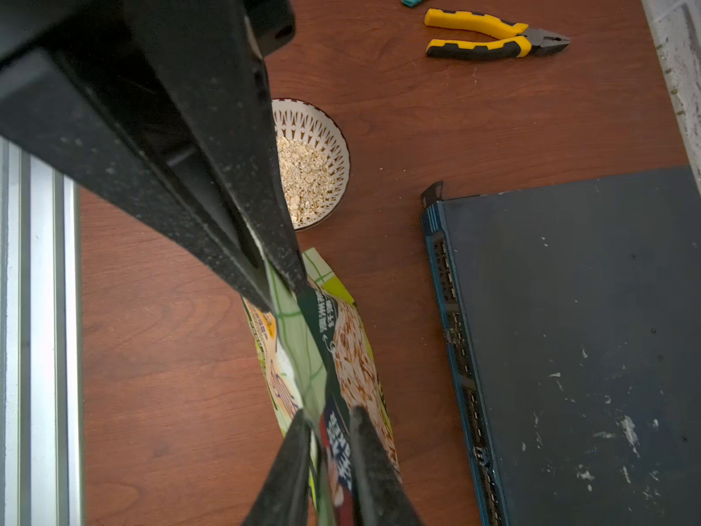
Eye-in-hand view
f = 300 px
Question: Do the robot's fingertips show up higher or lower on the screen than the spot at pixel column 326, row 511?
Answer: In the 2D image, the robot's fingertips appear higher than the spot at pixel column 326, row 511.

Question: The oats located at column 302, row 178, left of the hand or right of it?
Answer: I'd say left.

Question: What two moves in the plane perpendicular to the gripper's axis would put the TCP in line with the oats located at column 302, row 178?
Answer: Move the gripper 3.1 cm left and 2.6 cm up.

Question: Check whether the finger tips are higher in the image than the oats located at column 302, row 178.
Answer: No.

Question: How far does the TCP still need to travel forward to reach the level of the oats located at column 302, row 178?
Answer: Estimated 22.1 cm.

